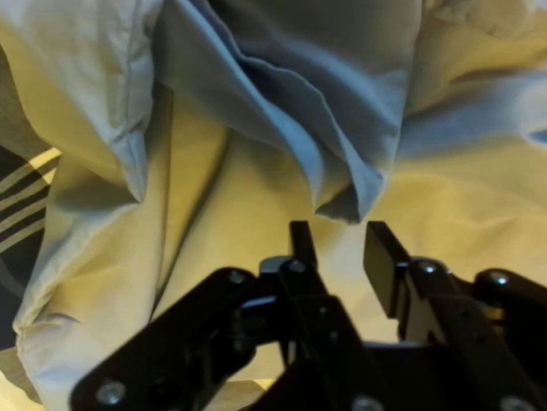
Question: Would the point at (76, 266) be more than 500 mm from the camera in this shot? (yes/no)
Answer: no

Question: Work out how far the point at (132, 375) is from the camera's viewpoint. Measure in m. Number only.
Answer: 0.083

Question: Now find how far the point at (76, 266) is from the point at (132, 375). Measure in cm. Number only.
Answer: 13.0

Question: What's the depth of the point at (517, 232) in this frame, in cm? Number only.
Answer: 24.6

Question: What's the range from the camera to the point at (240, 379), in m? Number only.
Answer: 0.323

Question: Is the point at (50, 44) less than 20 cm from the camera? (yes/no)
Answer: yes

